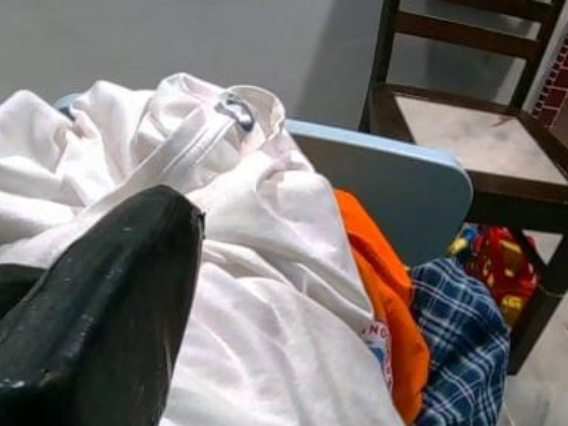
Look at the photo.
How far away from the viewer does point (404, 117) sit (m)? Approximately 1.068 m.
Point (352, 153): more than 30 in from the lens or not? no
